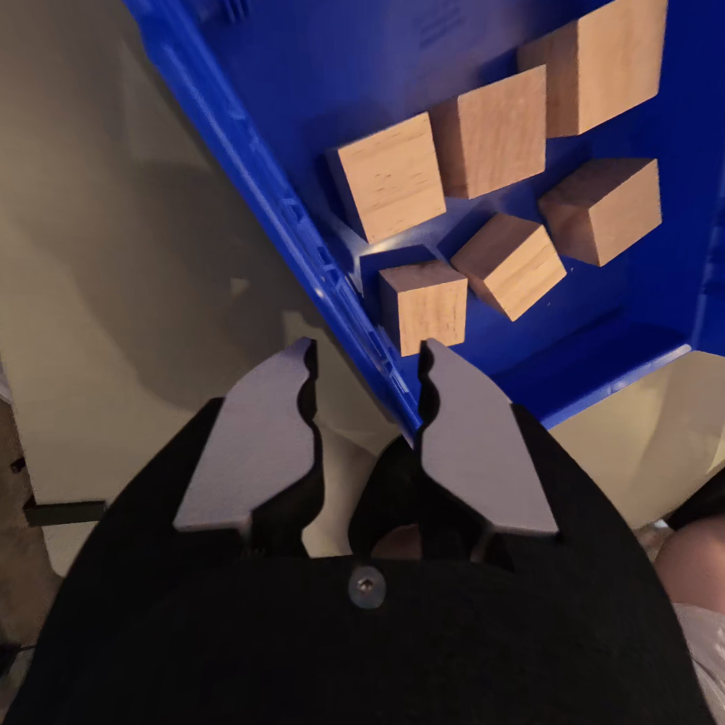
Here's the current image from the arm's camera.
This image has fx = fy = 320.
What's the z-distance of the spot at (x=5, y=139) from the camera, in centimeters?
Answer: 13.2 centimeters
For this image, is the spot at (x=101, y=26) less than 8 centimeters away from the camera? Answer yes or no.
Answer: no
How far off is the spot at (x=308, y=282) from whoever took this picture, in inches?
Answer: 3.7 inches
